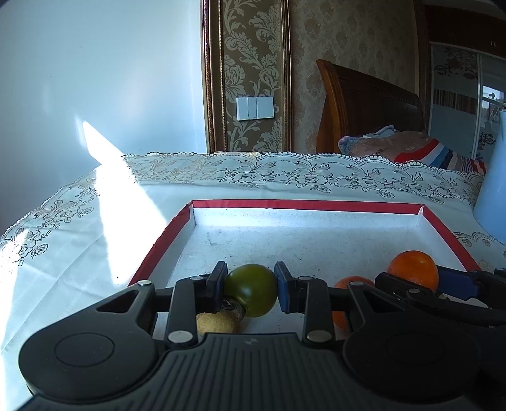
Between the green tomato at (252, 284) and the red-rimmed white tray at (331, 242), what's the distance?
16.3 cm.
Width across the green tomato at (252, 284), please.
3.0 cm.
